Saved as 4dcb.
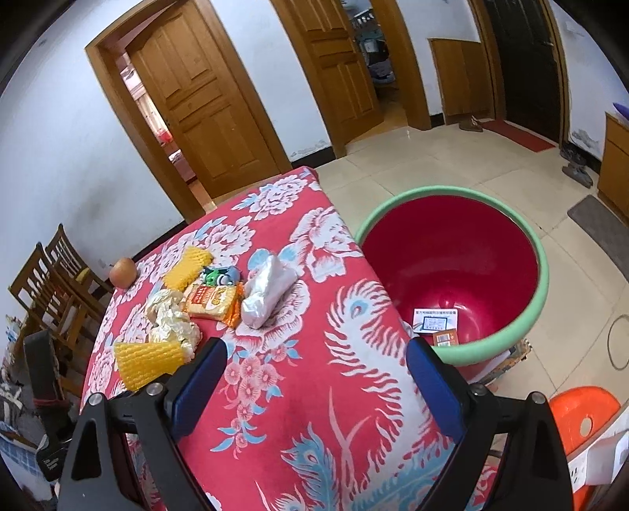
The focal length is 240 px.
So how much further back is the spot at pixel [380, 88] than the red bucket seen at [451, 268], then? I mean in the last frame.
approximately 2.335 metres
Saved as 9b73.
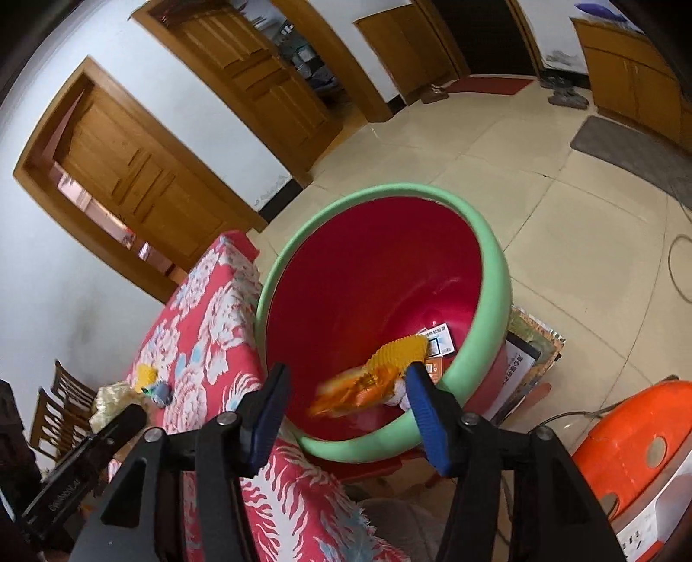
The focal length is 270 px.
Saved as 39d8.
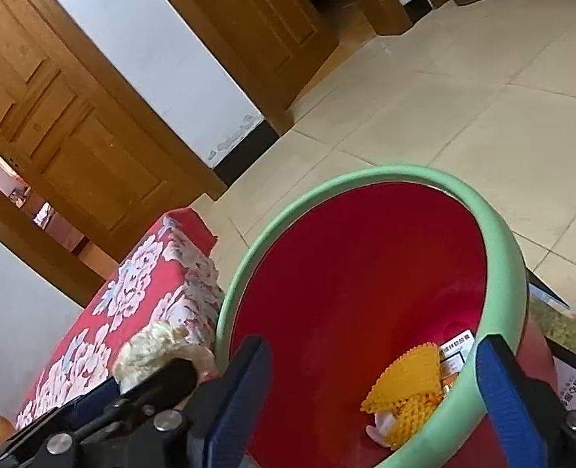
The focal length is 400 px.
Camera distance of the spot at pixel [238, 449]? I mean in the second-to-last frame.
approximately 0.067 metres
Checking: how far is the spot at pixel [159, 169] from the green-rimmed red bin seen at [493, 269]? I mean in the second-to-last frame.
approximately 2.114 metres
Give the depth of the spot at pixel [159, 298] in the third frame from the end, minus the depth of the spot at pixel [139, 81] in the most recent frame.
-1.369 metres
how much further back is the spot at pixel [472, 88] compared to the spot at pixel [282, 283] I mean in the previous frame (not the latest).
approximately 1.117 metres
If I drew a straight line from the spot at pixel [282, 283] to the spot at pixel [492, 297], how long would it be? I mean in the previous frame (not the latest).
approximately 0.228 metres
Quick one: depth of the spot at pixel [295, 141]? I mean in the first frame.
approximately 1.626 metres
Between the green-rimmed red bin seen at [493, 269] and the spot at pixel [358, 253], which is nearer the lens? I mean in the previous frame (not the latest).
the green-rimmed red bin seen at [493, 269]
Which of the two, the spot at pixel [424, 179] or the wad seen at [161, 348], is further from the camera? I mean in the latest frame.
the spot at pixel [424, 179]
